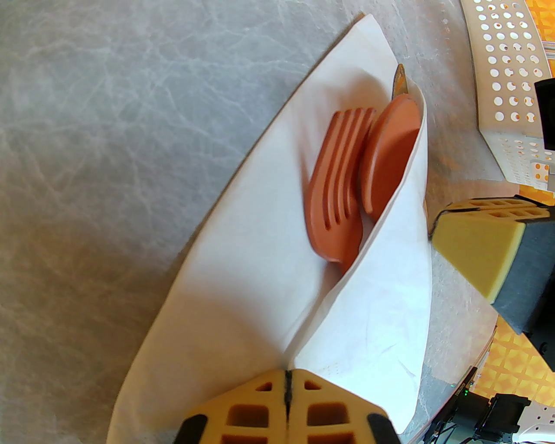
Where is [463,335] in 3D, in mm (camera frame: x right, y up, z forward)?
(206, -116, 258)

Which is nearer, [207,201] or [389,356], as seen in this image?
[207,201]

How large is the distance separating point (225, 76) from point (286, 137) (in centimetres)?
2.5

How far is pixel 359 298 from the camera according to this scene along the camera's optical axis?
0.322ft

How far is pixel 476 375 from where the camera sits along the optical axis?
1.490ft

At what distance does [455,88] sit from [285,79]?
6.14 inches

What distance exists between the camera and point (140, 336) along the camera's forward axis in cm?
6.2

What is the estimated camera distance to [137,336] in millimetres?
61

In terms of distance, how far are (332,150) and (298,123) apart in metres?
0.013

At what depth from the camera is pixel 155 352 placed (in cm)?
6.4

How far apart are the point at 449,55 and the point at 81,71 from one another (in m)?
0.217

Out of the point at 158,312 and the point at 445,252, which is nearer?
the point at 158,312

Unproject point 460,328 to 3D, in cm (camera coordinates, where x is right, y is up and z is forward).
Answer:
(18.4, -9.8, 23.9)

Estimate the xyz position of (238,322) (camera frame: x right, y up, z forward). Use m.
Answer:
(-0.011, -0.026, 0.078)

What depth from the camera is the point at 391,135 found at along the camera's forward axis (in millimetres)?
85

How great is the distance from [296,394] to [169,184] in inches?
2.41

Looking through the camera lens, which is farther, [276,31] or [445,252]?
[445,252]

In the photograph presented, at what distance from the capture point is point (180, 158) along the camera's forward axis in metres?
0.062

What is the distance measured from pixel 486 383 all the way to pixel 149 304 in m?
0.845

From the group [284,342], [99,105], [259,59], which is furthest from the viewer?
[284,342]

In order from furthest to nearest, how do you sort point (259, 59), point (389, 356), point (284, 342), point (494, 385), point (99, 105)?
point (494, 385) → point (389, 356) → point (284, 342) → point (259, 59) → point (99, 105)

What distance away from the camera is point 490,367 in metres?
0.530

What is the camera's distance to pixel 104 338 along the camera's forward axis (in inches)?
2.20
